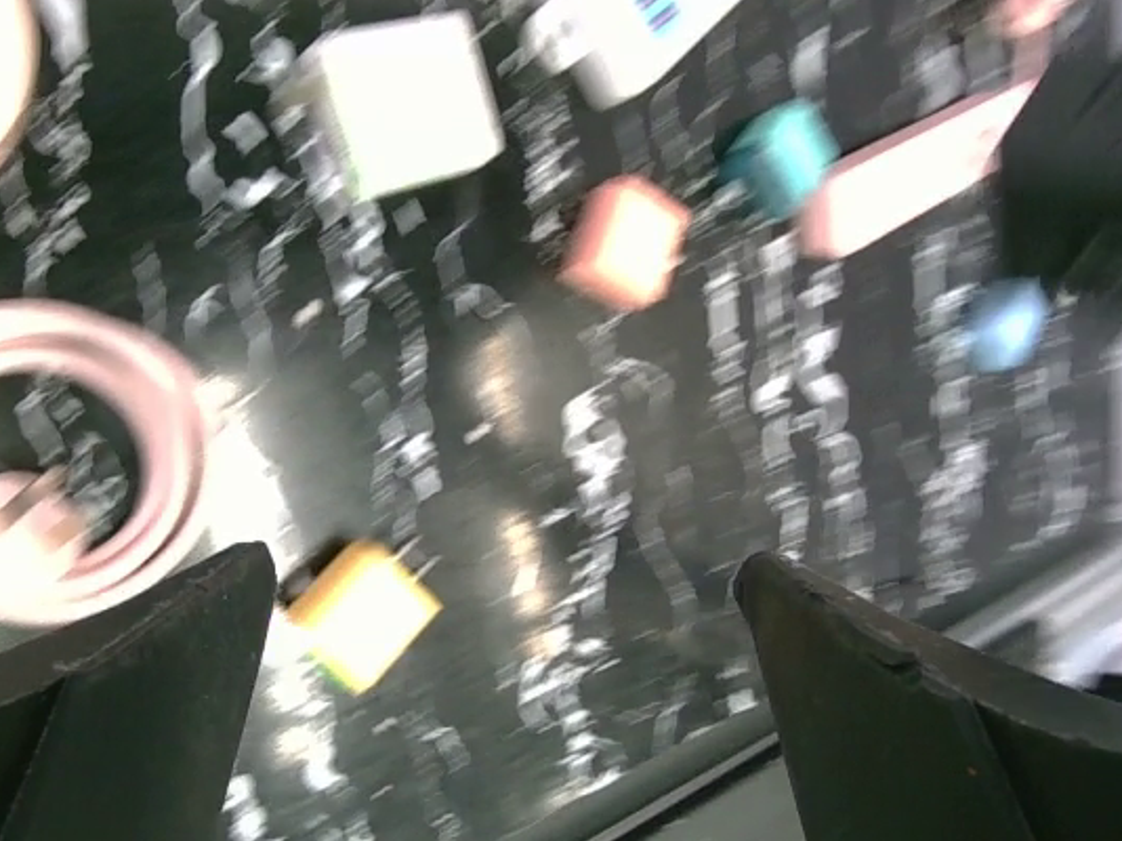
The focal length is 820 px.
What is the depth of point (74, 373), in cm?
27.3
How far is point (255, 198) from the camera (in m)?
0.301
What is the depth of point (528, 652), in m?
0.388
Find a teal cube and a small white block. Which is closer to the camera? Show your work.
Teal cube: pixel (786, 152), depth ≈ 40.8 cm
Small white block: pixel (400, 95), depth ≈ 29.4 cm
Compare the depths: 29.4 < 40.8
Closer to the camera: small white block
